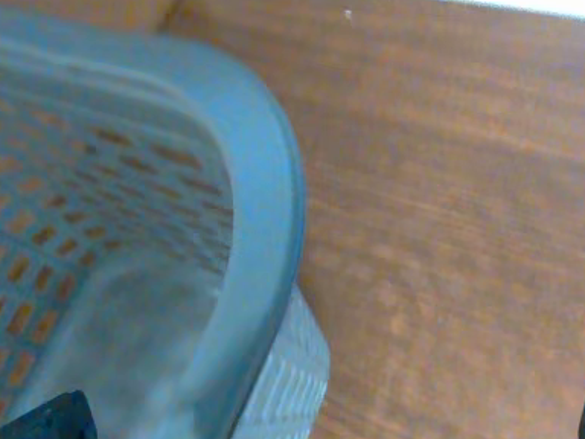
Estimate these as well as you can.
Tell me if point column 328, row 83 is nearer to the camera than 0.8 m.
Yep.
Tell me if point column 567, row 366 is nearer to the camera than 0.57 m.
Yep.
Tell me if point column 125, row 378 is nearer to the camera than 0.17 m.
Nope.
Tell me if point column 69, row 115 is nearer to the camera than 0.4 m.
Yep.
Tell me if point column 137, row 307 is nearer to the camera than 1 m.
Yep.
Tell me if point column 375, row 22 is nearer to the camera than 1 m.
Yep.
